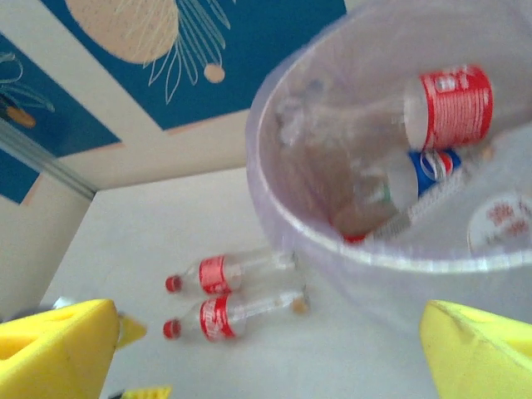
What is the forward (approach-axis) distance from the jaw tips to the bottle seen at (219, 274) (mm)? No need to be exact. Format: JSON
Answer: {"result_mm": 334}
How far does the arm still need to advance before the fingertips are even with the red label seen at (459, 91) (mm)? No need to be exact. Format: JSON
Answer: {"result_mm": 179}
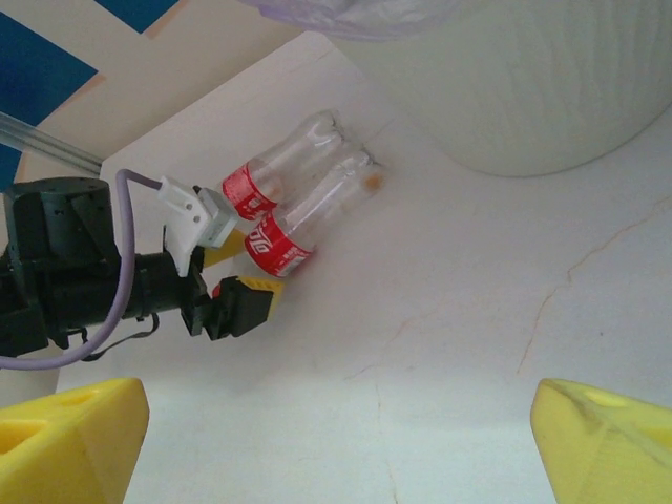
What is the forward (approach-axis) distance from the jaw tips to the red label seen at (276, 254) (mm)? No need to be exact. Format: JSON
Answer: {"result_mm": 317}
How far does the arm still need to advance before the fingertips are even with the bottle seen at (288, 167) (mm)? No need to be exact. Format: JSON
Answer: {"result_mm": 388}
